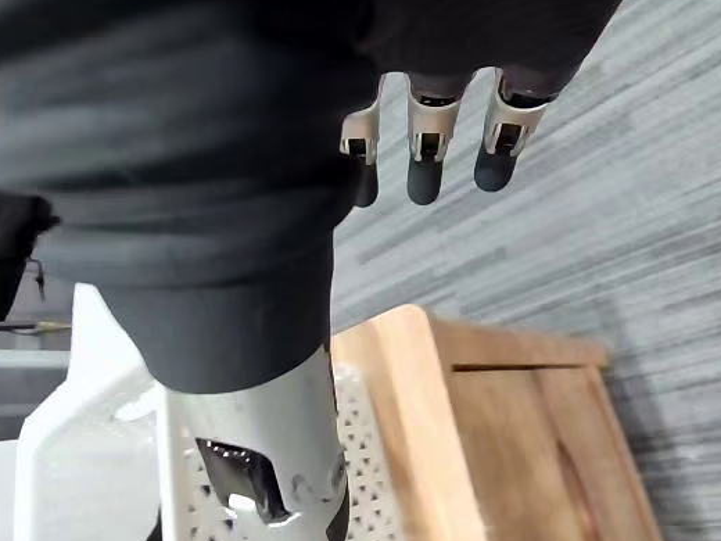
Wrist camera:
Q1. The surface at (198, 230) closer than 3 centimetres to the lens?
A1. no

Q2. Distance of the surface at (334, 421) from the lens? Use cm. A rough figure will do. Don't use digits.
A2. eight centimetres

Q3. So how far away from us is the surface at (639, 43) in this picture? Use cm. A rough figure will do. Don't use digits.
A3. sixty-two centimetres

